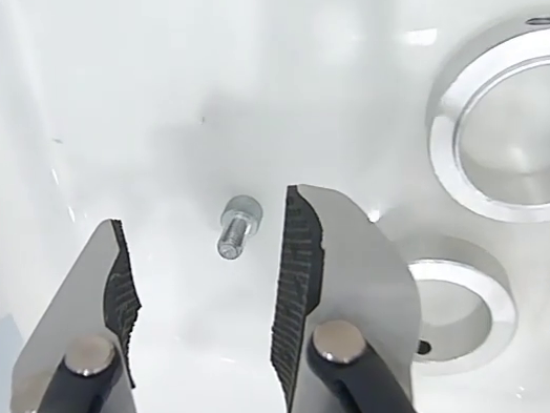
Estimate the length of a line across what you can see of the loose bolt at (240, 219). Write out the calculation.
Physical span: about 2.2 cm
Opposite edges: (222, 257), (252, 197)
Span in the image = sqrt((252 - 222)^2 + (257 - 197)^2) = 67 px
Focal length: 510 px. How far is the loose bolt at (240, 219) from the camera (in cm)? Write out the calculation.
Distance from the camera = focal length * physical span / span in the image = 510 * 2.2 / 67 = 16.7 cm
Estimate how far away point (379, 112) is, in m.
0.134
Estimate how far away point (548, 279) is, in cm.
15.2
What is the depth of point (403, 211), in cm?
15.0
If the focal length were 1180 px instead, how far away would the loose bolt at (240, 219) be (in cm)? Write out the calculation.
Distance from the camera = focal length * physical span / span in the image = 1180 * 2.2 / 67 = 38.7 cm
